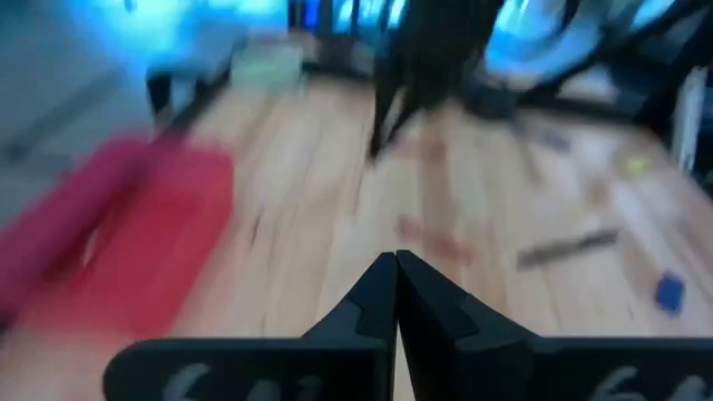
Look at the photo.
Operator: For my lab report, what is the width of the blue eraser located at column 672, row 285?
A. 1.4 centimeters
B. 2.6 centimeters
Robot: B.
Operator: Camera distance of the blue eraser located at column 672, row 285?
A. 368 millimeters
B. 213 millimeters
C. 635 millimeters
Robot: A.
